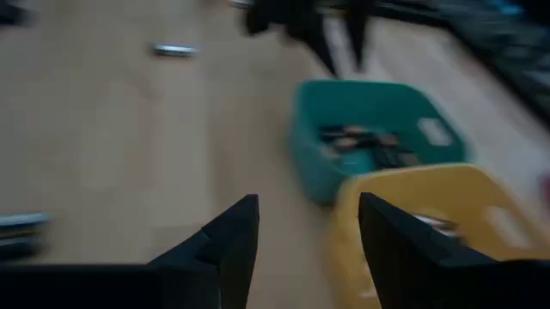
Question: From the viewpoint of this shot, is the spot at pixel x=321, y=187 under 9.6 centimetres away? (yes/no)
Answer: no

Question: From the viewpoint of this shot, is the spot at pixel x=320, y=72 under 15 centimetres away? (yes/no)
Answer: no

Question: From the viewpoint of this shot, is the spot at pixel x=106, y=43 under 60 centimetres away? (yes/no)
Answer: yes

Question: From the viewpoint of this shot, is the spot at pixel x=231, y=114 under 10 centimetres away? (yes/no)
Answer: no

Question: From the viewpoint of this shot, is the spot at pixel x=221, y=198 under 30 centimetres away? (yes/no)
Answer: yes

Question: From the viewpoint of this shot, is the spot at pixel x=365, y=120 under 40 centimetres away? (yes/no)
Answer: yes

